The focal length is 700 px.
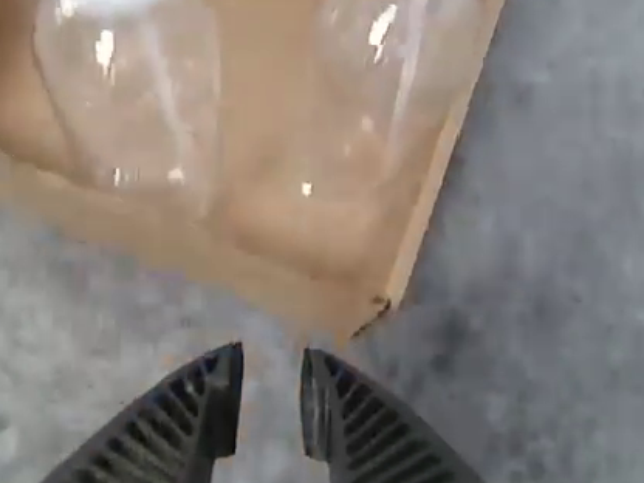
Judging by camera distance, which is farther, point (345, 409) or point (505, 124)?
point (505, 124)

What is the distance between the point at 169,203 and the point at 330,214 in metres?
0.056

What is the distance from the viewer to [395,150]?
211 millimetres

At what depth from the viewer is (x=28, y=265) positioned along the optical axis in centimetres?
21.8

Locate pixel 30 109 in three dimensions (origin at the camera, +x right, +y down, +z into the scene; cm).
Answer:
(-10.0, -4.5, 24.2)

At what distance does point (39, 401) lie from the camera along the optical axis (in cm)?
20.2

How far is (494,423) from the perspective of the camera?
22.9 centimetres

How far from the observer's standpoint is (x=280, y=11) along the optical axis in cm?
27.2

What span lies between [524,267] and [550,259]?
0.011 m

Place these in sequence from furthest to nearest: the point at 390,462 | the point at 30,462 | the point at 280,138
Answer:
1. the point at 280,138
2. the point at 30,462
3. the point at 390,462

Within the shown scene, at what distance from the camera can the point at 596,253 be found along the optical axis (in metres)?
0.256

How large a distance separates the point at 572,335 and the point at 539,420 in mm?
33

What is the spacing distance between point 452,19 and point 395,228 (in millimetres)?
93

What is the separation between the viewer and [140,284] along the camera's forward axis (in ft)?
0.730

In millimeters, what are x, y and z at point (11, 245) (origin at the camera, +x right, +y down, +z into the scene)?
(-97, 1, 220)

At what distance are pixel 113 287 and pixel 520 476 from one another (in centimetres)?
14.3

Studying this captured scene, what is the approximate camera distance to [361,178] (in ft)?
0.749

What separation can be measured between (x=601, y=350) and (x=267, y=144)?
13.7 centimetres

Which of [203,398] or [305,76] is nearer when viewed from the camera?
[203,398]

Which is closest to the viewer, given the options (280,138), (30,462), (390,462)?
(390,462)

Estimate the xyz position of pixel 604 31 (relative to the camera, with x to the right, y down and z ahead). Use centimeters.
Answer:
(11.8, -8.8, 29.5)

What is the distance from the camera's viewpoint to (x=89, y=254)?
223 millimetres

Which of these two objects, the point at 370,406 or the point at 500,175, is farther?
the point at 500,175
